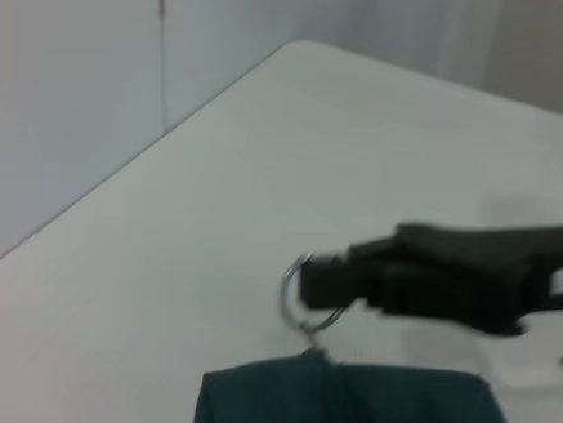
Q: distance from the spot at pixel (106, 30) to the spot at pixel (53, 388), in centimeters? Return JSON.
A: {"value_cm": 23.5}
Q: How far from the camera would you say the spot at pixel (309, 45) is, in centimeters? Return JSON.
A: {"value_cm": 78.3}
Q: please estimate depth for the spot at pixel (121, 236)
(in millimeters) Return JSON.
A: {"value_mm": 544}
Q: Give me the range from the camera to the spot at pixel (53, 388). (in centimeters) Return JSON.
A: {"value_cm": 43.9}
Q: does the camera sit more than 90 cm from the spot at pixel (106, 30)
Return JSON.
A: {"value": false}
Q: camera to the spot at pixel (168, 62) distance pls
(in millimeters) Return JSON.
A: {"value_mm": 601}
